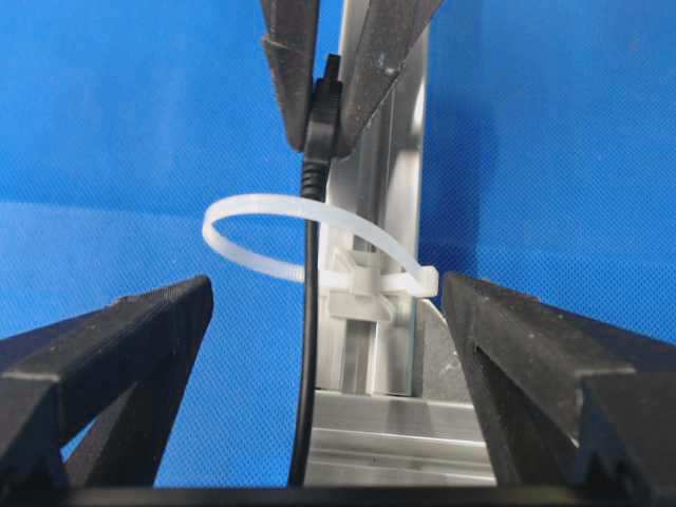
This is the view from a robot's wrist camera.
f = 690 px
How much further from the lens than pixel [341, 304] is pixel [625, 293]?

3.2 cm behind.

Which of pixel [326, 106] or pixel [179, 86] is the shorter distance from the camera?

Pixel [326, 106] is nearer.

Depth estimate for pixel [444, 354], please.

Pixel [444, 354] sits about 19.5 cm away.

Pixel [382, 458] is further than pixel [567, 425] by how much?

Roughly 9.3 cm.

how far apart pixel [567, 425] and pixel [444, 354]

10.5 cm or so.

